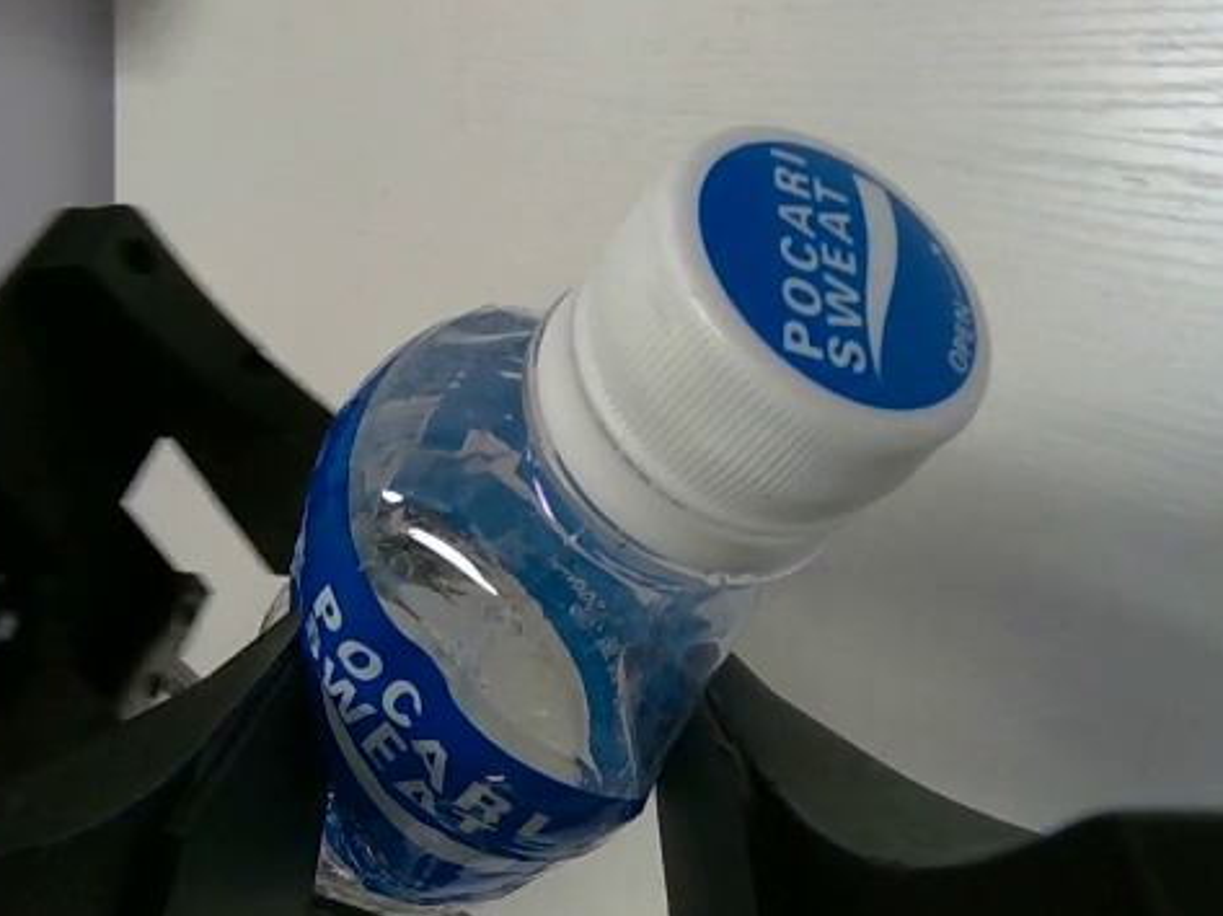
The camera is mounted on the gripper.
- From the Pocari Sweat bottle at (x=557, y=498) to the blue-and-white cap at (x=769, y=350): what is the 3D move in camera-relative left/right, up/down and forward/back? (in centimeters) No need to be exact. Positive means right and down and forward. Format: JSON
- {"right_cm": 2, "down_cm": -1, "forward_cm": -2}
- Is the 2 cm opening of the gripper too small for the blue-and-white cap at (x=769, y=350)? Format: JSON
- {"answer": true}
